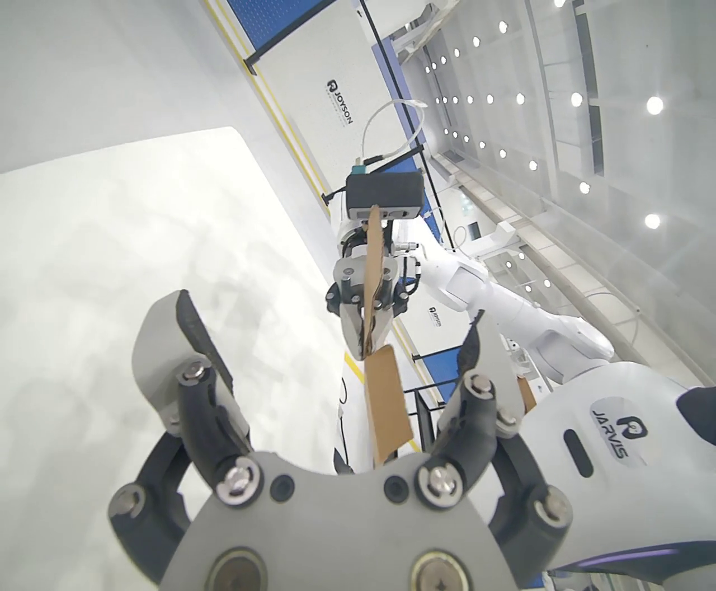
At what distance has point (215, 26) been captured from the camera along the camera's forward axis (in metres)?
2.082

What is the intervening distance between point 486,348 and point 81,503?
0.289 m

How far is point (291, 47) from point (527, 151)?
4.774 meters

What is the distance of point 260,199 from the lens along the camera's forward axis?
1.919ft

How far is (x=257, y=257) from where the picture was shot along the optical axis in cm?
50.6

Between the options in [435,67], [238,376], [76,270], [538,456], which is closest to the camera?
[76,270]

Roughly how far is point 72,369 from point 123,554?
0.151m

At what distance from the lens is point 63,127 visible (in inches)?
31.18

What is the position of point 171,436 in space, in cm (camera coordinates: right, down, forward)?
(-5.1, 4.0, 7.7)

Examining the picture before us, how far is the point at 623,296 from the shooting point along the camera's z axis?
4071 mm

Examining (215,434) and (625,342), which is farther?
(625,342)

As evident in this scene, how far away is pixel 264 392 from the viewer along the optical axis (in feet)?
1.333

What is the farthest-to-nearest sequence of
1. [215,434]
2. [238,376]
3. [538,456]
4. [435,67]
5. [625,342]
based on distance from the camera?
[435,67] > [625,342] > [538,456] > [238,376] > [215,434]

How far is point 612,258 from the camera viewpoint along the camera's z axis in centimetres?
404.3

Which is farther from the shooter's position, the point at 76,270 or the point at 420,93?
the point at 420,93

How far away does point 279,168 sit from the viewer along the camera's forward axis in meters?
2.299

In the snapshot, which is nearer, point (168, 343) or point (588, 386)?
point (168, 343)

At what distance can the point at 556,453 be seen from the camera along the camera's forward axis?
15.26 inches

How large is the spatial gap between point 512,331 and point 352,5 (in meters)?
2.947

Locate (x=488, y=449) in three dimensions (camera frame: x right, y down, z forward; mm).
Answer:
(38, 39, 68)

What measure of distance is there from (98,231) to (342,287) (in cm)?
25.2

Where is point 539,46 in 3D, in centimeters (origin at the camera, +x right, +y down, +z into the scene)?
(293.4, -377.5, 359.2)

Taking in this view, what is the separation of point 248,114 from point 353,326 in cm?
252.4
